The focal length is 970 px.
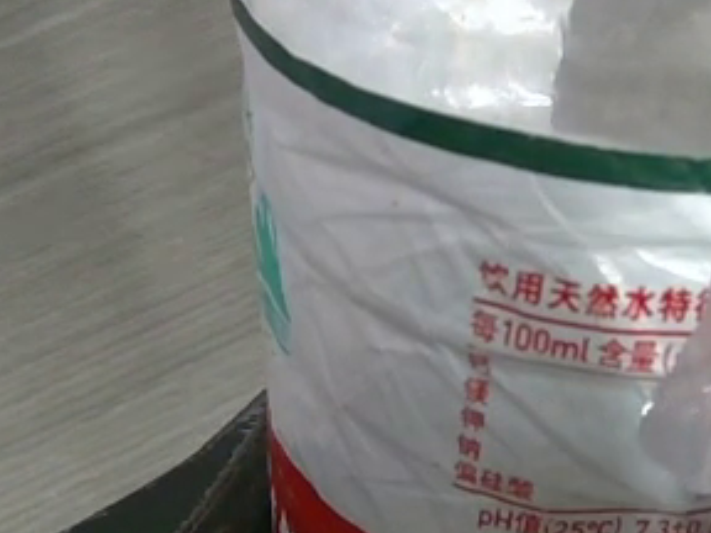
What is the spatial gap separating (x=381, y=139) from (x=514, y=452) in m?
0.02

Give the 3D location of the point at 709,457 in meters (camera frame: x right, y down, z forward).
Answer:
(0.025, 0.013, 0.065)

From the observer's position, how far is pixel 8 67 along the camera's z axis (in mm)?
273

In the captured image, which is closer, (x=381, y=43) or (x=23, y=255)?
(x=381, y=43)

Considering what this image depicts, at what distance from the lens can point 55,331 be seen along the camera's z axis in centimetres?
28.0

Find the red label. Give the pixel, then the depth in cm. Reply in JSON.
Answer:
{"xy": [509, 509], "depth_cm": 6.8}

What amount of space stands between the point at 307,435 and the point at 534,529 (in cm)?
2.1

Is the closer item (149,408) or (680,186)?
(680,186)

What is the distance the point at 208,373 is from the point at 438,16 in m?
0.23

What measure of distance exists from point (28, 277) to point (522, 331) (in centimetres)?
23.7

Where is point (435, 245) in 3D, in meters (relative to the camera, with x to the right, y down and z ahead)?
(0.005, -0.001, 0.063)

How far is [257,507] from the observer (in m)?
0.10

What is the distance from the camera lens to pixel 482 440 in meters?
0.07

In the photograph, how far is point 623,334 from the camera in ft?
0.20

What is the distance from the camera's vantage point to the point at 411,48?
0.206 ft

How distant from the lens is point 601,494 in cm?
6.6

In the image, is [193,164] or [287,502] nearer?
[287,502]

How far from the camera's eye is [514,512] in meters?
0.07
